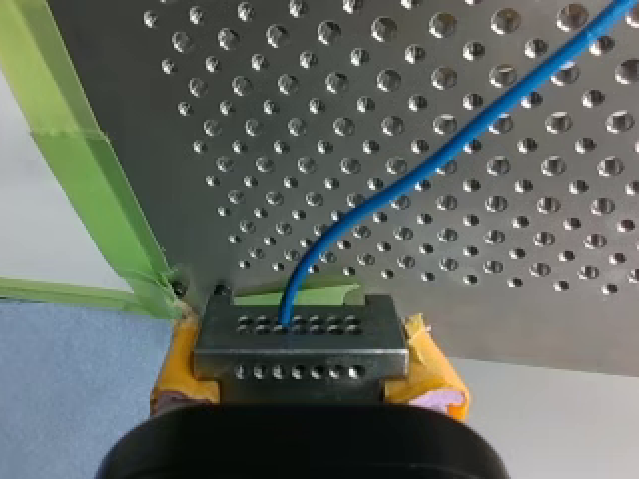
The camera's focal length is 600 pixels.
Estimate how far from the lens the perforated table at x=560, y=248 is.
27.4 centimeters from the camera.
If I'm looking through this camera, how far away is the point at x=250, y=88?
The depth is 25.1 centimeters.
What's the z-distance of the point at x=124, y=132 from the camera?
Somewhere near 28.6 centimeters.
